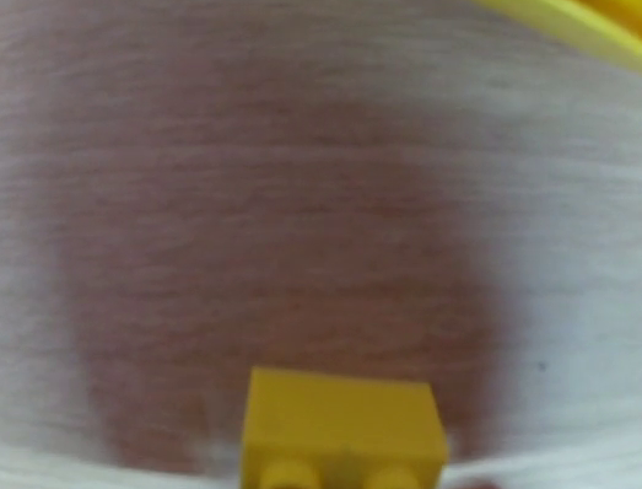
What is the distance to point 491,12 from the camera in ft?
0.216

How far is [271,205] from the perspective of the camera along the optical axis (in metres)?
0.077

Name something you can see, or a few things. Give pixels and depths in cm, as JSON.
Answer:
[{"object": "yellow lego", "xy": [344, 439], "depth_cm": 7.4}]

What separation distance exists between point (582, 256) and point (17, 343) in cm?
10.6

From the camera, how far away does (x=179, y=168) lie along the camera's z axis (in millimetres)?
74

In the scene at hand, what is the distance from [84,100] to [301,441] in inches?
2.38

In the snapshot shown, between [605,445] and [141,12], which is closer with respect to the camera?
[141,12]

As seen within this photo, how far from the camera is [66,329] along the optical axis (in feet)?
0.278

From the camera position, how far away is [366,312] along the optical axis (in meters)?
0.084

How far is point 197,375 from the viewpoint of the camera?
0.290 ft

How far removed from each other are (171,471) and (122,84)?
0.077 metres

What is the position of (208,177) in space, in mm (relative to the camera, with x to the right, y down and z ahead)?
(-17, -10, 75)

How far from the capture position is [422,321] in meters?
0.085

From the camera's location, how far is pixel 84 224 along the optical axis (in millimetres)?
77

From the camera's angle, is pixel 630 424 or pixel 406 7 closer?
pixel 406 7

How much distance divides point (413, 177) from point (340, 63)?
20 mm

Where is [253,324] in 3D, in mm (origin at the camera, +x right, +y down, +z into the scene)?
(-11, 13, 85)
